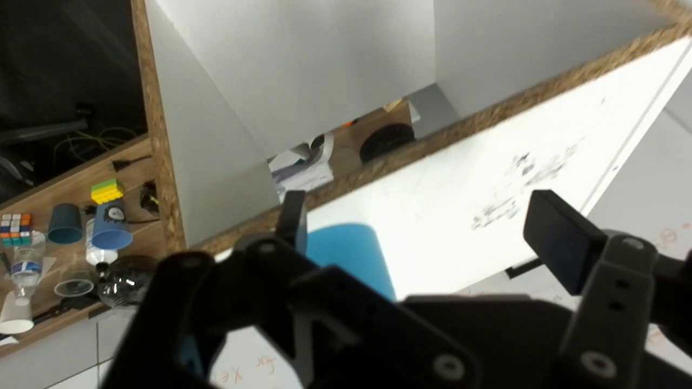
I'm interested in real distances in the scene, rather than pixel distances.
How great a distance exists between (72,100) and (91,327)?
813 mm

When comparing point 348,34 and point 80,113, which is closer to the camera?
point 348,34

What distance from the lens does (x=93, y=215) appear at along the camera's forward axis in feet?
3.425

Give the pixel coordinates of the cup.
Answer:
(352,253)

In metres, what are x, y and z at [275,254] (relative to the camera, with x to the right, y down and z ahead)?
(-0.020, 0.016, 0.108)

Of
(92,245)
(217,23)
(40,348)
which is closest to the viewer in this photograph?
(217,23)

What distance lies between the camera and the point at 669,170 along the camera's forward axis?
3.786ft

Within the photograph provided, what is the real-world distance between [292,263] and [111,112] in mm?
1553

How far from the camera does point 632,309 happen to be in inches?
3.19

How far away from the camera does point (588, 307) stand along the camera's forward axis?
8.1cm

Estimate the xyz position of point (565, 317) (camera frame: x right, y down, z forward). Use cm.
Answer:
(4.9, 2.8, 9.0)

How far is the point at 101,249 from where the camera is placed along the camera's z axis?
101.2cm

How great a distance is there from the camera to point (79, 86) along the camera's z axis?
1.302 metres

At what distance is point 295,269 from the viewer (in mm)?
103

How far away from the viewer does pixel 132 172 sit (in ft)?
3.230

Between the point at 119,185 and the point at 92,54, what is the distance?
0.540 meters

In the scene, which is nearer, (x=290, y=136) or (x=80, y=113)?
(x=290, y=136)
